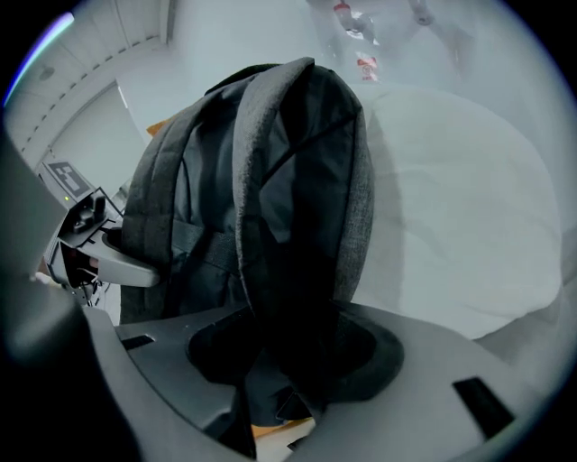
Prompt: Measure how far pixel (x=306, y=125) and pixel (x=223, y=198) are from each other.
Options: 36 centimeters | 11 centimeters | 20 centimeters | 64 centimeters
Response: 11 centimeters

Prompt: Tell me how far into the scene pixel (x=307, y=154) sits, measured from the camera.
Options: 11 centimeters | 21 centimeters
Response: 11 centimeters

Prompt: Camera-to-pixel (x=306, y=125) range?
Options: 11 centimeters | 5 centimeters
Response: 11 centimeters

